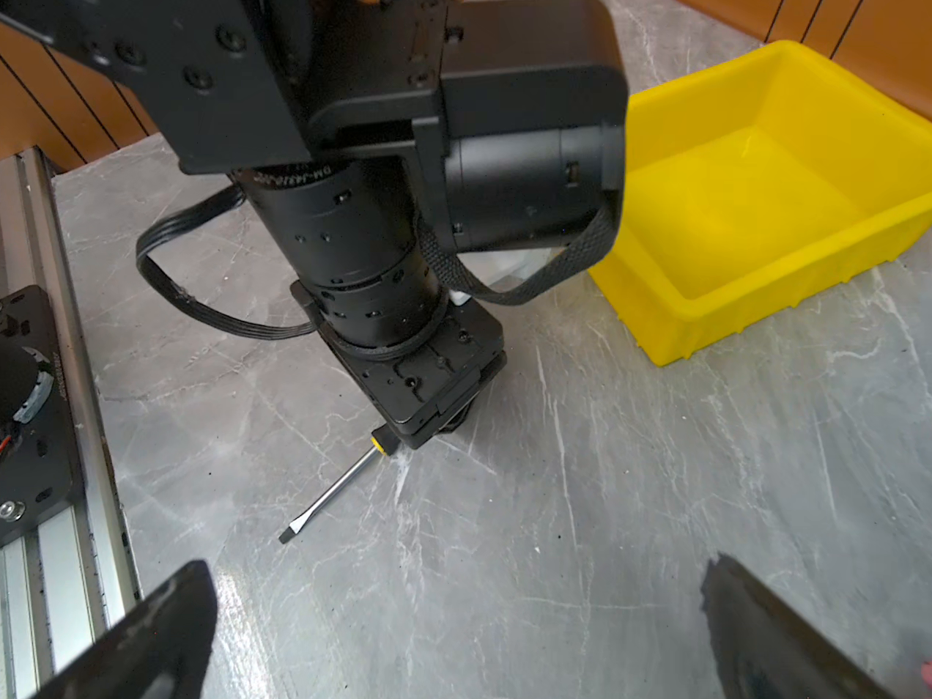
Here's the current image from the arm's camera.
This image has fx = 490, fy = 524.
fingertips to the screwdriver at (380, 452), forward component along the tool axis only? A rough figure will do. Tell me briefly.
I'd say 18 centimeters.
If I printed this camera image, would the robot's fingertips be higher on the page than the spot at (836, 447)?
No.
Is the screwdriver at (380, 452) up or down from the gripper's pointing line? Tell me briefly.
Shift down.
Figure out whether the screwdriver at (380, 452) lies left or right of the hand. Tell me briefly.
left
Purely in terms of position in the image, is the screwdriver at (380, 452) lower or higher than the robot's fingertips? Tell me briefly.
In the image, the screwdriver at (380, 452) appears higher than the robot's fingertips.
